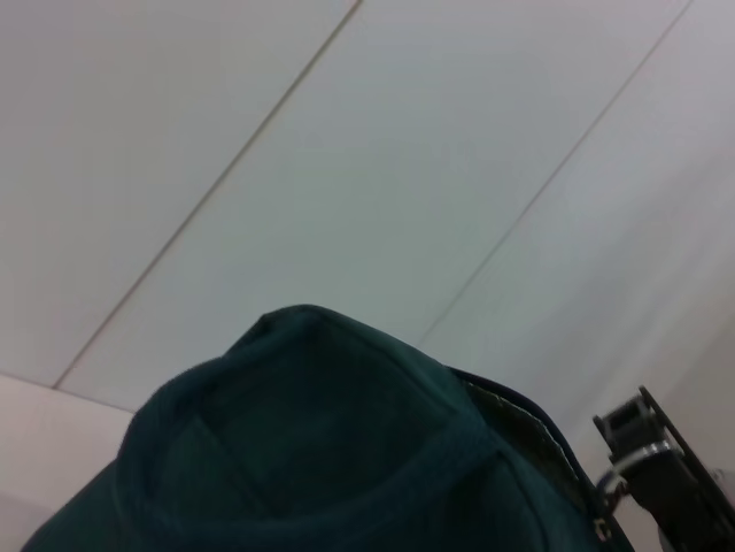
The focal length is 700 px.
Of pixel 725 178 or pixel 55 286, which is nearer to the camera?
pixel 55 286

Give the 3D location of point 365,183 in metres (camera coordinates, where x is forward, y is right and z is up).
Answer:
(0.603, 0.005, 0.082)

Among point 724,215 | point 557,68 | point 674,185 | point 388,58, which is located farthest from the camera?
point 724,215

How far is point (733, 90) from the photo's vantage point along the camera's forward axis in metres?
0.949

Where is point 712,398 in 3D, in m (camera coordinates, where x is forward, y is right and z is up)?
(1.596, 0.795, -0.270)

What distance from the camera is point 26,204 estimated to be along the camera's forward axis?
426mm

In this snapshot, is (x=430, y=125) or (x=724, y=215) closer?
(x=430, y=125)

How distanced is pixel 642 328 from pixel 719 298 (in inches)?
12.16

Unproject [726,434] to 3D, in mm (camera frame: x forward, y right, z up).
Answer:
(1564, 810, -344)

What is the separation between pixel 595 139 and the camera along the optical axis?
0.801 meters

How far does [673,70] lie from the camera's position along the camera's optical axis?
0.824 meters

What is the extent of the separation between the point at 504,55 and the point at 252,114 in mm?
257

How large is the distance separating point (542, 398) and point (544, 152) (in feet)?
1.691

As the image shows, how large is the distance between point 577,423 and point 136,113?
1091 millimetres

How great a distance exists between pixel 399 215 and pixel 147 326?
25.0cm

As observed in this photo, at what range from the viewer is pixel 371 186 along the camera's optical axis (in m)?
0.610

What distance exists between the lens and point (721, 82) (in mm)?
917

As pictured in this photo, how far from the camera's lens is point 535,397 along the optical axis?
1.114m

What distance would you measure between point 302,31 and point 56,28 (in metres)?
0.161

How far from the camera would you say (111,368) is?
21.16 inches

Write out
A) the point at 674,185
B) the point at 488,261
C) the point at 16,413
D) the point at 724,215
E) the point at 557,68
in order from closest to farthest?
the point at 16,413 < the point at 557,68 < the point at 488,261 < the point at 674,185 < the point at 724,215

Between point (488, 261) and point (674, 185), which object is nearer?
point (488, 261)

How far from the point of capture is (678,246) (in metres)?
1.146
